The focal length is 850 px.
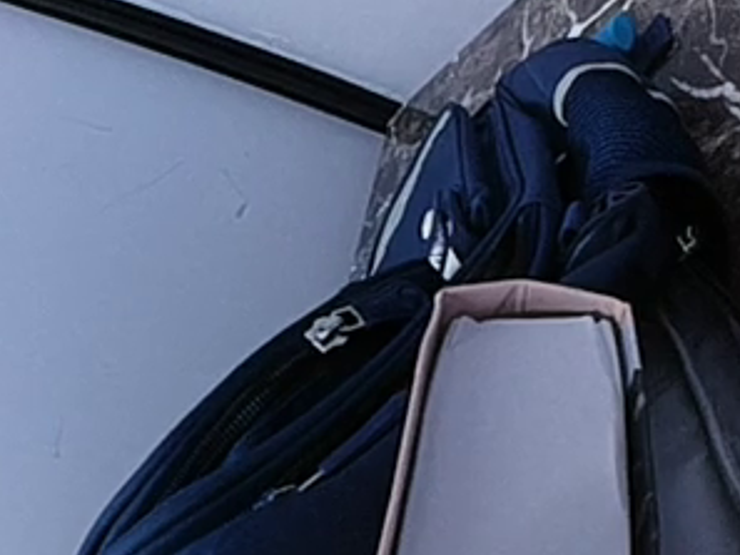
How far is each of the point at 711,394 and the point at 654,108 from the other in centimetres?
13.2

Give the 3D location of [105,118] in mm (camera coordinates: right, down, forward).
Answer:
(-259, -161, 811)

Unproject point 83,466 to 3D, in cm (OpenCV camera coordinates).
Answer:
(-25.8, 17.1, 72.9)

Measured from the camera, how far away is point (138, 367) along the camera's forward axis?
0.767 meters

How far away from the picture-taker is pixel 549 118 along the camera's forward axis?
1.176ft

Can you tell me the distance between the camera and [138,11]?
82.0 cm

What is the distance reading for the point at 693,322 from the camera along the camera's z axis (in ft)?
0.787

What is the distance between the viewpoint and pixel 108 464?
2.418ft

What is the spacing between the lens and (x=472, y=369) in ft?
0.589

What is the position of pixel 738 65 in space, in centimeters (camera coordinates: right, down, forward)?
(16.0, -9.2, 34.0)

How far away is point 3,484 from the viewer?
2.295ft

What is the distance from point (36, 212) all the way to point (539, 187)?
1.945 feet

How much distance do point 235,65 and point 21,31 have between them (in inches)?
8.86

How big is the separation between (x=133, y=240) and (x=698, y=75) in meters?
0.572

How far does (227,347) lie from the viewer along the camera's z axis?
0.802m

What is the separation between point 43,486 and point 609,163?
610mm

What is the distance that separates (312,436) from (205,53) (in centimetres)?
69.6

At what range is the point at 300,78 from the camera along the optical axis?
0.871 meters
